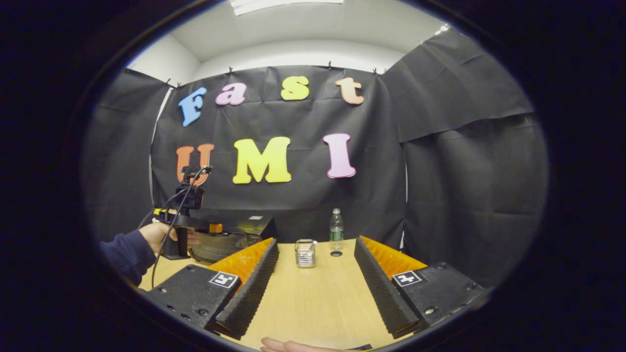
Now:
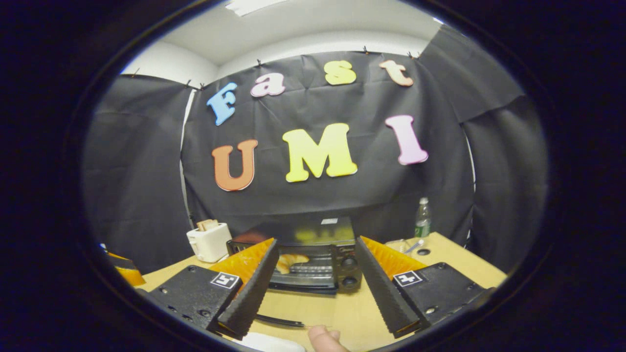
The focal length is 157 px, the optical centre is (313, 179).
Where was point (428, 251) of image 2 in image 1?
[341, 253]
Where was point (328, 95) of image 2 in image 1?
[280, 109]
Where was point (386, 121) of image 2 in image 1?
[324, 138]
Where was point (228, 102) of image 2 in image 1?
[196, 106]
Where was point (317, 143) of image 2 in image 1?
[261, 152]
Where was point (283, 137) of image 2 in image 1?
[235, 144]
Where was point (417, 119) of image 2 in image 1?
[355, 137]
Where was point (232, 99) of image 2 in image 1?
[199, 104]
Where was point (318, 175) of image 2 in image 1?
[258, 180]
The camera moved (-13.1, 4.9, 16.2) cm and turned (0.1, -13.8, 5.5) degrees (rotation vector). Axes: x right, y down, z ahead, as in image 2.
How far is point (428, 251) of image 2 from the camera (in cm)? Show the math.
Same point in image 1: (341, 253)
Lens distortion: too large to triangulate
Depth by eye ≈ 43.6 cm
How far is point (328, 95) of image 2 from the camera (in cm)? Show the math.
Same point in image 1: (280, 109)
Lens distortion: too large to triangulate
Depth by eye ≈ 76.8 cm
